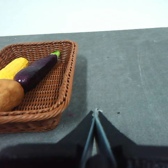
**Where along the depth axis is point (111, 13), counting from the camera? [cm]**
About 65.5cm from the camera.

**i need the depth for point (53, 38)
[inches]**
Somewhere near 26.6in.

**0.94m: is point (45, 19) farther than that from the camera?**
No.

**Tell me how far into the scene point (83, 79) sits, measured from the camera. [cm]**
Approximately 39.5cm.

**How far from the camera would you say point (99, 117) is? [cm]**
Roughly 11.3cm from the viewpoint.

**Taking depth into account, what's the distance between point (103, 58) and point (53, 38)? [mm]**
About 289mm.

